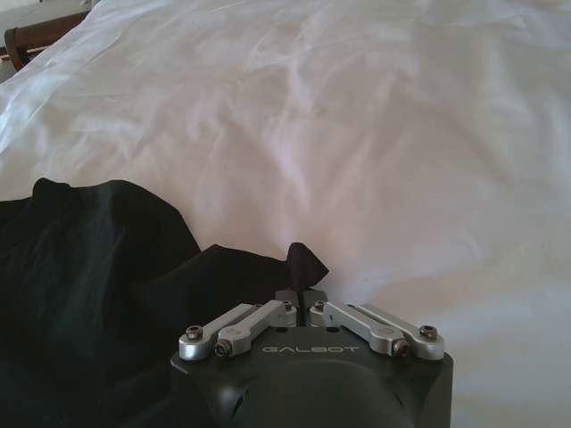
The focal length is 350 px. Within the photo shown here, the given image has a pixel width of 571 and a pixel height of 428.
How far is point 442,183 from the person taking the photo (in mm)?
260

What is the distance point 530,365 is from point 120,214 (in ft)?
0.940

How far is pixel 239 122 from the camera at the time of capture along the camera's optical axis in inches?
14.71

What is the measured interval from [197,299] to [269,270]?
0.052 metres

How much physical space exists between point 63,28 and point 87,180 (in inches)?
47.40

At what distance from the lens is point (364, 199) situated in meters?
0.266

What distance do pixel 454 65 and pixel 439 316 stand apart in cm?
26.1

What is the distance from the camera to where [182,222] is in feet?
0.947

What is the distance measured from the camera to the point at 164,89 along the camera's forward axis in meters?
0.474

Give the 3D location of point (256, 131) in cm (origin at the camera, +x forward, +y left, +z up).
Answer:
(35.6, 2.5, 8.7)

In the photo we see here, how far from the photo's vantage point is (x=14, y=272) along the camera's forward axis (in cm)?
29.0

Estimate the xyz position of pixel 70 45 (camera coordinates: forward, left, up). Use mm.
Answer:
(773, 473, 385)

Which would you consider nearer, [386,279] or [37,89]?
[386,279]

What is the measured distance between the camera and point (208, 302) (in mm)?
232

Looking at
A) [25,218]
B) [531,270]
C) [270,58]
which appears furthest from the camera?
[270,58]

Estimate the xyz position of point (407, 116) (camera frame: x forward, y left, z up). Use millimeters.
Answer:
(310, -112, 90)

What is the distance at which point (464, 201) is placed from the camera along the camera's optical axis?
0.809 feet

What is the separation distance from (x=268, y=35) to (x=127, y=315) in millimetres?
449

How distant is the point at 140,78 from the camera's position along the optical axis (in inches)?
20.57

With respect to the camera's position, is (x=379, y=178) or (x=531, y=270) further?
(x=379, y=178)

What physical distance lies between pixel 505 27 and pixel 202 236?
0.381 metres

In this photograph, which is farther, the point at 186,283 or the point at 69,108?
the point at 69,108

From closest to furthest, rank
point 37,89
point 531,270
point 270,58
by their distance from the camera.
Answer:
1. point 531,270
2. point 270,58
3. point 37,89
